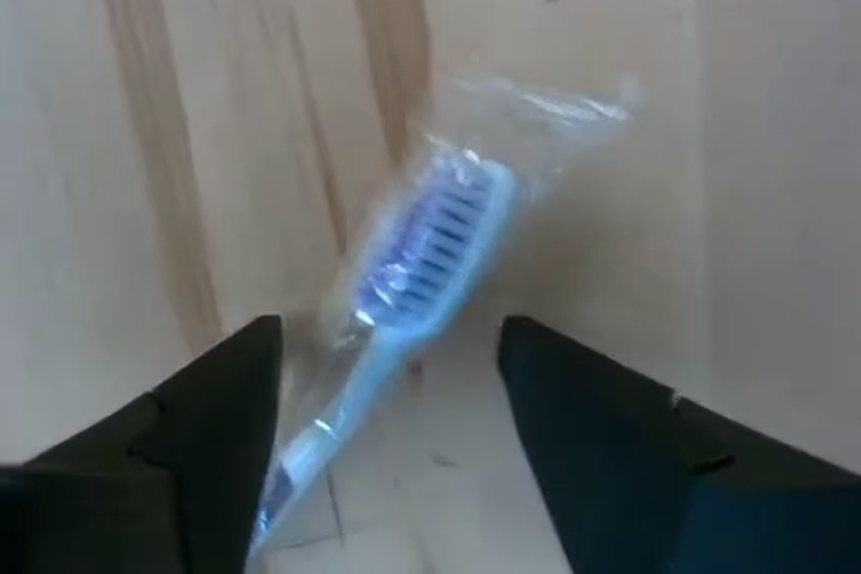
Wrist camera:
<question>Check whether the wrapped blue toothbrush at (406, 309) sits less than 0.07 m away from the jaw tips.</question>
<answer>Yep</answer>
